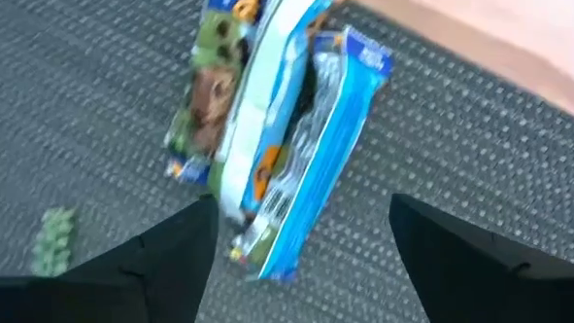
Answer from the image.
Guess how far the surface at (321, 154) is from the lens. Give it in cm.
about 14.4 centimetres
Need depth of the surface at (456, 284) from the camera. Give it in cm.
about 7.6 centimetres
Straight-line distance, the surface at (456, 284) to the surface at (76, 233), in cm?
about 22.1 centimetres
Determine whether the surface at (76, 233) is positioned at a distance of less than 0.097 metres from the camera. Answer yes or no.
no
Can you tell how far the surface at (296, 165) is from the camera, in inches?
about 5.8 inches
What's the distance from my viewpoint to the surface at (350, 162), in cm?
about 17.2 centimetres
